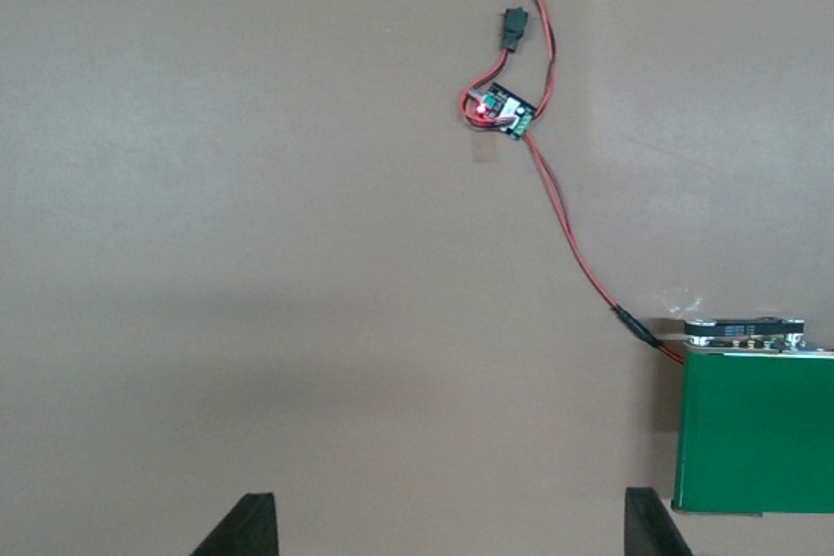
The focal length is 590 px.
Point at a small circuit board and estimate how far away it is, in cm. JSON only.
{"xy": [498, 105], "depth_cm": 55.3}
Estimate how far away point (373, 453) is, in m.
0.60
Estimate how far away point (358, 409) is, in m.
0.59
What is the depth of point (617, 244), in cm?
58.0
